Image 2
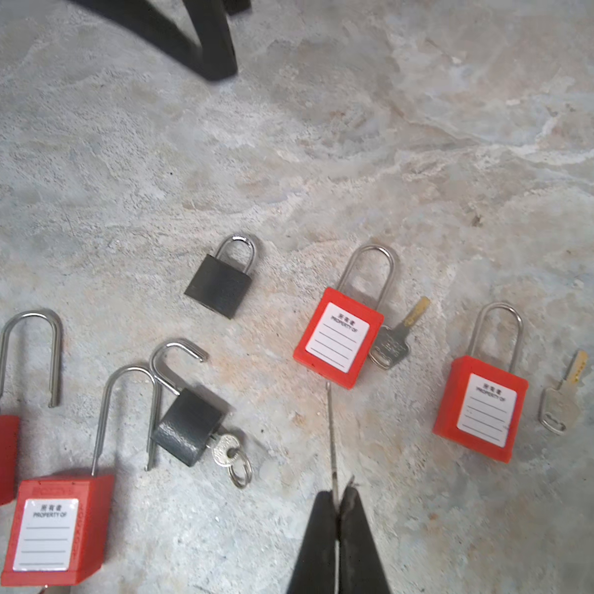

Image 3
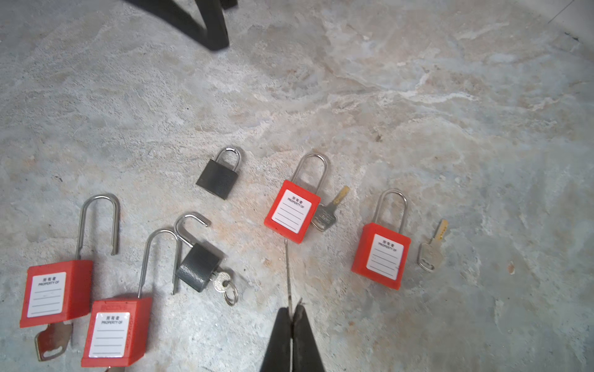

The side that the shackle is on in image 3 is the left.
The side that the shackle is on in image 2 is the left.
